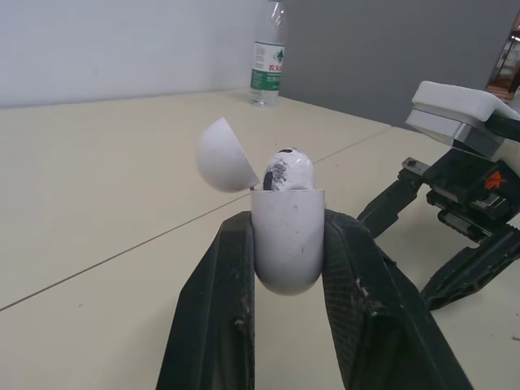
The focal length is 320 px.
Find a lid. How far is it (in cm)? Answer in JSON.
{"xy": [223, 164], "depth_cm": 9.0}
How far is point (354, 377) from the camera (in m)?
0.067
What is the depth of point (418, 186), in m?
0.227
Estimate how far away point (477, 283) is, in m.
0.176
